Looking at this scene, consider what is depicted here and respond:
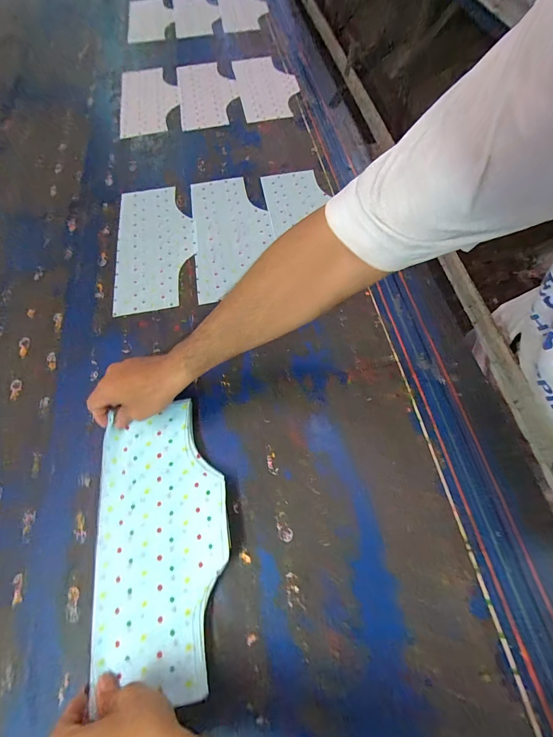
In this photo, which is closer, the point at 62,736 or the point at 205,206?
the point at 62,736

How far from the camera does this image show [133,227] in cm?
64.1

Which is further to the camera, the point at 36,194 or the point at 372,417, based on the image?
the point at 36,194

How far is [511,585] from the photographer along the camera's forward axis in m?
0.39

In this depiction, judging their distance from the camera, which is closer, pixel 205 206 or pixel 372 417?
pixel 372 417

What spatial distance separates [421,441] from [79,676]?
47.4cm

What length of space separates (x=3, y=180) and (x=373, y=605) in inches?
40.03

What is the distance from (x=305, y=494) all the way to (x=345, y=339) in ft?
0.77

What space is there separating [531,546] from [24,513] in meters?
0.64

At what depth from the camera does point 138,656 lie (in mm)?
372

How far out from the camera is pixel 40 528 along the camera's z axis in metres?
0.44

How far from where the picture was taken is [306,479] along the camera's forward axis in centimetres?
45.0

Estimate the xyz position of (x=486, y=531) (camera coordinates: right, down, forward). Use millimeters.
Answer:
(249, 191, 413)

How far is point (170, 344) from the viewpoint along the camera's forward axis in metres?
0.54

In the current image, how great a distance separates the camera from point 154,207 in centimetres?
66.6

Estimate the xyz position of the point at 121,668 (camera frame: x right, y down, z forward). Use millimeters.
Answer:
(-160, 308, 369)

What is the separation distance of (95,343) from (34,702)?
1.405 feet

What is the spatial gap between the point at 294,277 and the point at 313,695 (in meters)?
0.42

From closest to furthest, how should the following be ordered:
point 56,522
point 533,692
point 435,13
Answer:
1. point 533,692
2. point 56,522
3. point 435,13

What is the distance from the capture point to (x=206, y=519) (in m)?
0.42

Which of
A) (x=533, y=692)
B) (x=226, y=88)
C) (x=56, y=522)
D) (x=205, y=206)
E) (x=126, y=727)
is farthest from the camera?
(x=226, y=88)

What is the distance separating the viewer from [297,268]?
31.6 centimetres

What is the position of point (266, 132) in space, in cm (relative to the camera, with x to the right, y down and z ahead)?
(-2.3, -54.7, 74.6)
